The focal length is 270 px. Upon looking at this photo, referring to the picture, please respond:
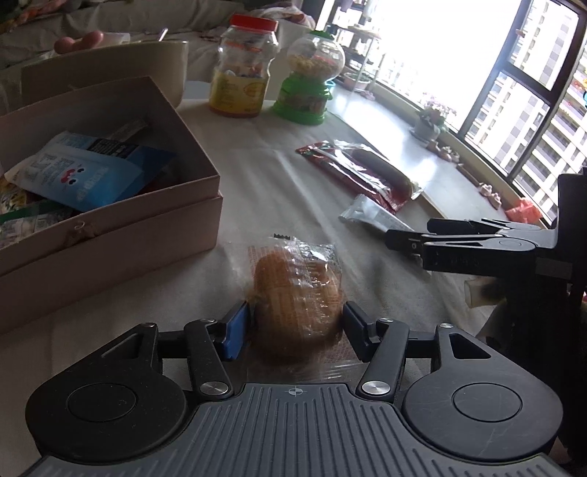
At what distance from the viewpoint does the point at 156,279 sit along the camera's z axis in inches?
6.62

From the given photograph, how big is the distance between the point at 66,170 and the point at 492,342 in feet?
1.196

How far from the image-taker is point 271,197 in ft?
0.834

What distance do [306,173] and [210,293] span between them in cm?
18.0

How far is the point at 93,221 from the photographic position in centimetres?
11.2

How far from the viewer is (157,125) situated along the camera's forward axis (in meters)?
0.231

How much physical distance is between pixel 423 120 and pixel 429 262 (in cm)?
257.9

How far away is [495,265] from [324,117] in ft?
1.159

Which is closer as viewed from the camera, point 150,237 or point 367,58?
point 150,237

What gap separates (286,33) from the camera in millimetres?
1175

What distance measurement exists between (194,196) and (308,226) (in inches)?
4.63

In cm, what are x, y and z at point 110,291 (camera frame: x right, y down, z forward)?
(-12.1, 3.2, 15.0)

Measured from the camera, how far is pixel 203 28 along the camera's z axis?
1344mm

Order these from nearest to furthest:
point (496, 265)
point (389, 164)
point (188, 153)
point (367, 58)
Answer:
point (496, 265) → point (188, 153) → point (389, 164) → point (367, 58)

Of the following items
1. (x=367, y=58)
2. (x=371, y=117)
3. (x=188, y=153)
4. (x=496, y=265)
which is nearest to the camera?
(x=496, y=265)

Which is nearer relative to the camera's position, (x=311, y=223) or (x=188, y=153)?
(x=188, y=153)

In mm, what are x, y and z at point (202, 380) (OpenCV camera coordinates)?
(-24, 37, 64)

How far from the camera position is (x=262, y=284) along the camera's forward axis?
0.142 meters

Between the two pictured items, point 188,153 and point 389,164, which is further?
point 389,164

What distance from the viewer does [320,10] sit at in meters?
1.485

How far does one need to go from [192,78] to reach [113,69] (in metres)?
1.158

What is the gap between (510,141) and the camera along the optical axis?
6.070ft

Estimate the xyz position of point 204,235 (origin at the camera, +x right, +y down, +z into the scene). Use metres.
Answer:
(-0.061, -0.005, 0.180)
